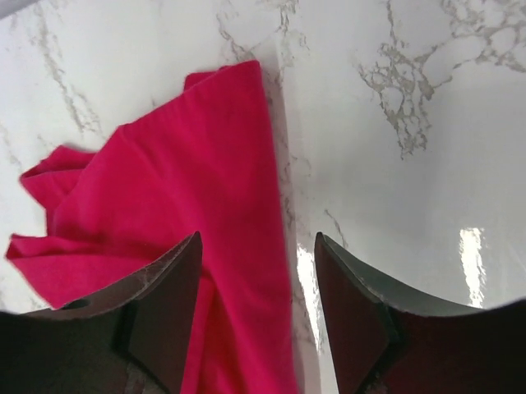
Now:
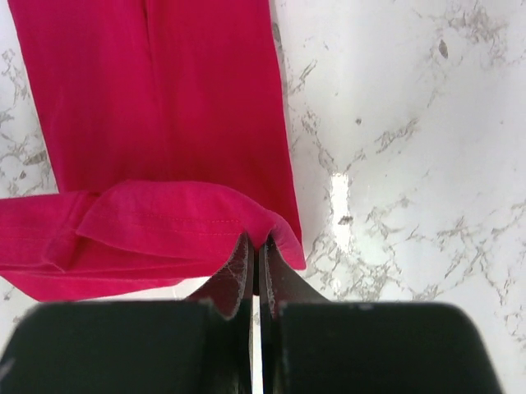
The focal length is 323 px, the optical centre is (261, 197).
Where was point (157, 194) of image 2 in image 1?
moved
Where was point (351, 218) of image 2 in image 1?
out of view
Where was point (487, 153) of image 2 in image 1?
out of view
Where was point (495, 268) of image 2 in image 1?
out of view
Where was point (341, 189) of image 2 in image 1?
out of view
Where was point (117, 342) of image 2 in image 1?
on the gripper
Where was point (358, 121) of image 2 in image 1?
out of view
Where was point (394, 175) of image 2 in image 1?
out of view
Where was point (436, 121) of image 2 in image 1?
out of view
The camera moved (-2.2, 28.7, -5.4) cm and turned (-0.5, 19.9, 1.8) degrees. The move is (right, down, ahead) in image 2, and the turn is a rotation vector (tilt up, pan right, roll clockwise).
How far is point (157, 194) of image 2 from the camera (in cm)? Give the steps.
Same point in image 1: it moved, so can't triangulate
Depth ~ 16.9 cm
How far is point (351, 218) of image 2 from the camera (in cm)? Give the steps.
Same point in image 1: out of view, so can't triangulate
Depth ~ 27.1 cm
